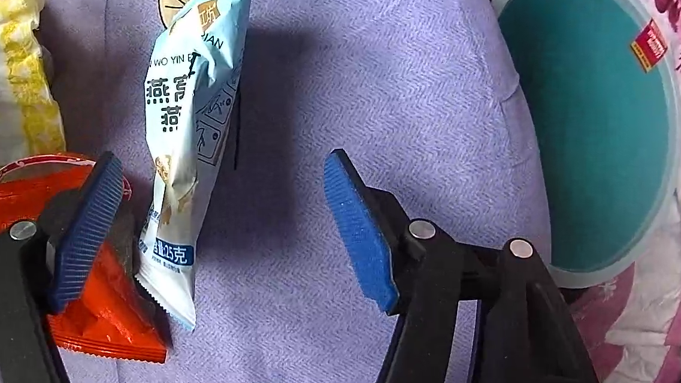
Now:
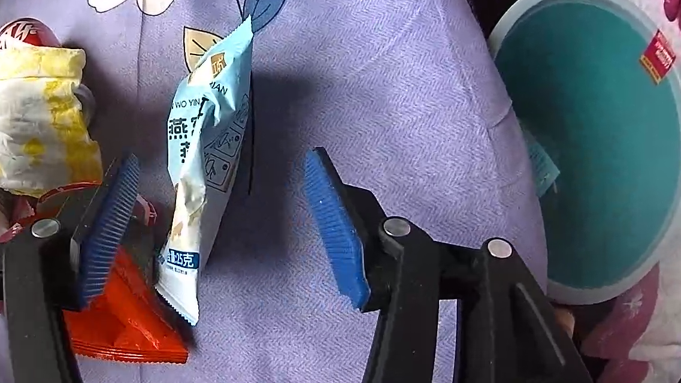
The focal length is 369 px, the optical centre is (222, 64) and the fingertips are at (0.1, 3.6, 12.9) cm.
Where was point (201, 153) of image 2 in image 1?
[193, 120]
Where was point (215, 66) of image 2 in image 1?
[204, 15]
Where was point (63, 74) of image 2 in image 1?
[21, 11]
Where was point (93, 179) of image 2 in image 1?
[55, 151]
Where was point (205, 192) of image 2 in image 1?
[195, 169]
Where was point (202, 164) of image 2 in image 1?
[193, 134]
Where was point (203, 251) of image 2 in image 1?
[193, 238]
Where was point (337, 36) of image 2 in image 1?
out of view
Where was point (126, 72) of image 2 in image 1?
[92, 27]
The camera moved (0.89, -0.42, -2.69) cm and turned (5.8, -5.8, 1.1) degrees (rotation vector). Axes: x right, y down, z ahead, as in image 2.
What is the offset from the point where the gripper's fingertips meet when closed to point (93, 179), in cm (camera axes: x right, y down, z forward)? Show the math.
In image 1: (55, 151)
Lens distortion: too large to triangulate
Depth by eye ≈ 20.1 cm
Right of the camera ≈ -7.6 cm
Down from the camera ≈ 6.8 cm
From the fingertips = (right, down, depth) - fingertips = (-7.6, 6.8, 20.1) - (0.1, 3.6, 12.9) = (-7.7, 3.2, 7.2) cm
Between the fingers? no
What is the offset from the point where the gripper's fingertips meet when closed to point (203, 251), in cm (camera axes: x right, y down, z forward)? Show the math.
In image 1: (193, 238)
Lens distortion: too large to triangulate
Depth by eye ≈ 13.2 cm
Right of the camera ≈ -0.7 cm
Down from the camera ≈ 7.4 cm
From the fingertips = (right, down, depth) - fingertips = (-0.7, 7.4, 13.2) - (0.1, 3.6, 12.9) = (-0.8, 3.8, 0.3) cm
Between the fingers? no
